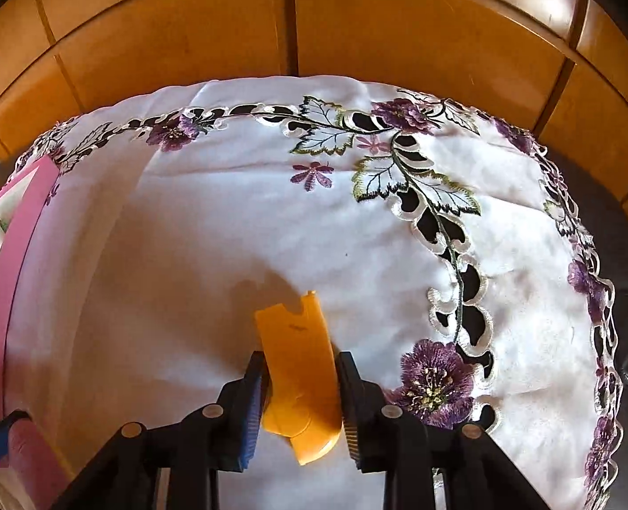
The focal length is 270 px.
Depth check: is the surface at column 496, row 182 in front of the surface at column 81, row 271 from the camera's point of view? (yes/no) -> No.
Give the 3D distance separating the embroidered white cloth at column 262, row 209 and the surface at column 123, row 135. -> 202mm.
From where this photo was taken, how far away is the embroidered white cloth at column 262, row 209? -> 163mm.
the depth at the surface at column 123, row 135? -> 216mm.
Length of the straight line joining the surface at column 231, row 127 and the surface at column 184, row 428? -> 221mm.
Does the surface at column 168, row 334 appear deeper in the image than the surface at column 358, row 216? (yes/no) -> No.
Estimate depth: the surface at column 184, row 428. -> 61mm.
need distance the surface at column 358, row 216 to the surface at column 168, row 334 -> 126mm.
